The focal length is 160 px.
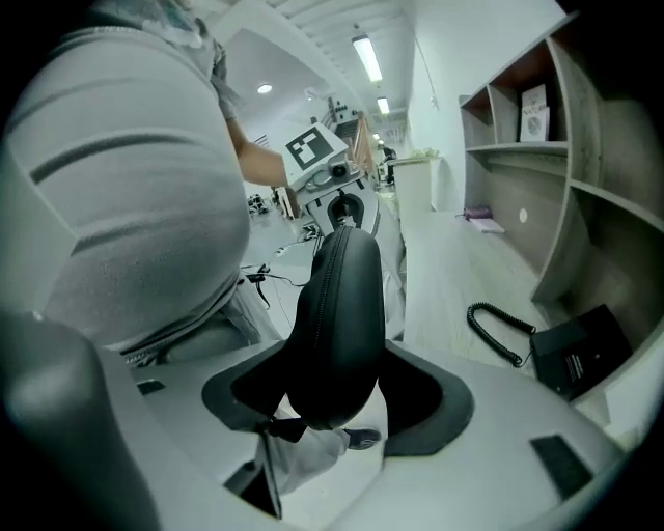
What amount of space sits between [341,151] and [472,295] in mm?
397

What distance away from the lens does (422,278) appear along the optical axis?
384mm

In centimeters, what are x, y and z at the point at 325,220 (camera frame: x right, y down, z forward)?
(-1.0, -6.1, 20.5)

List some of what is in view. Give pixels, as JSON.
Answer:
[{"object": "case", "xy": [337, 323]}]

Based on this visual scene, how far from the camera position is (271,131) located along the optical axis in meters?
2.932

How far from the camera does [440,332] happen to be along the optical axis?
9.77 inches

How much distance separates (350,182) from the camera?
0.198 meters

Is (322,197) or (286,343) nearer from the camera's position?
(286,343)

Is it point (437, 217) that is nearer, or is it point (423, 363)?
point (423, 363)

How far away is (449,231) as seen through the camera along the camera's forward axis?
0.566m

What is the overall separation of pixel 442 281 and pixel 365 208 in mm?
313

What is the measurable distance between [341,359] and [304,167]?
0.690 feet

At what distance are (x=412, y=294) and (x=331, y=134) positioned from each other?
356 millimetres

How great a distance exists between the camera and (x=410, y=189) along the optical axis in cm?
119.1

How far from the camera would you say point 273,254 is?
6.590ft

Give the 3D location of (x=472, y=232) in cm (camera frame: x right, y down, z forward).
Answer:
(58.2, -13.8, 51.9)

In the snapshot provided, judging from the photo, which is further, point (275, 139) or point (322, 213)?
point (275, 139)

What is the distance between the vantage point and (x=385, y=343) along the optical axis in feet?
0.320
